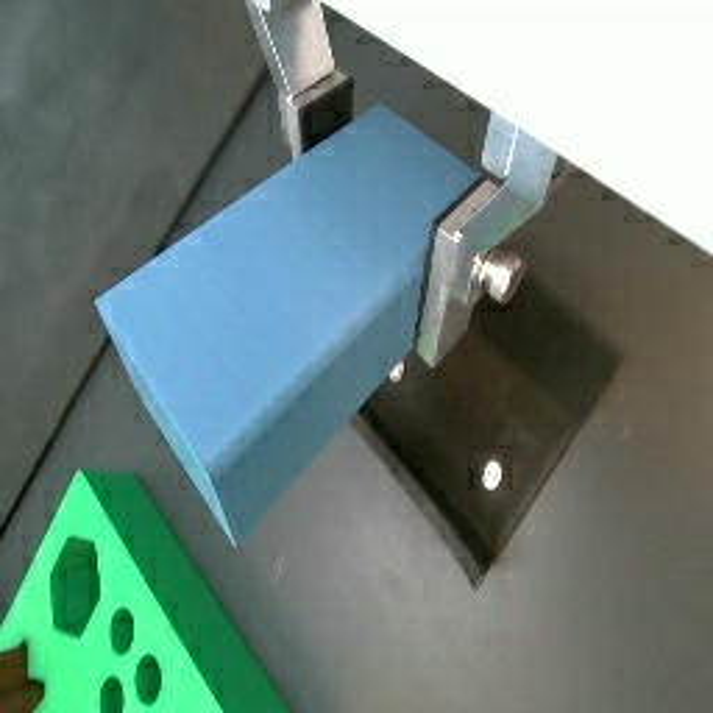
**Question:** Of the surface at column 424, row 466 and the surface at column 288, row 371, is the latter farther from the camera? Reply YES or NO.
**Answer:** NO

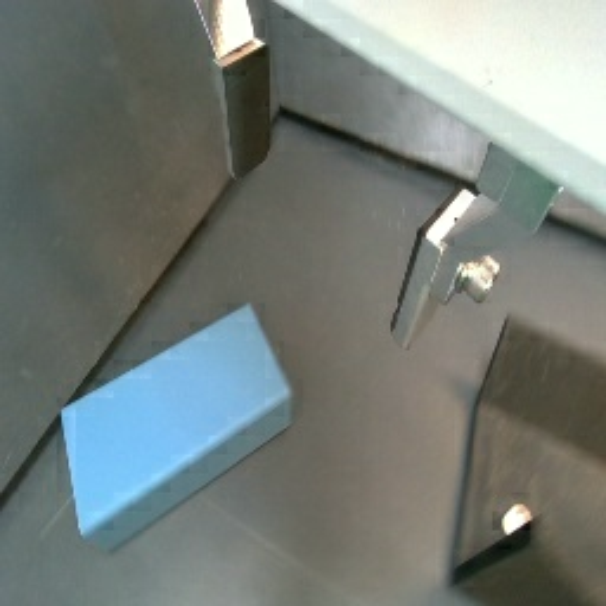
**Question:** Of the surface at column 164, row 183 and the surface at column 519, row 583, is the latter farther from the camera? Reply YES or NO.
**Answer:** NO

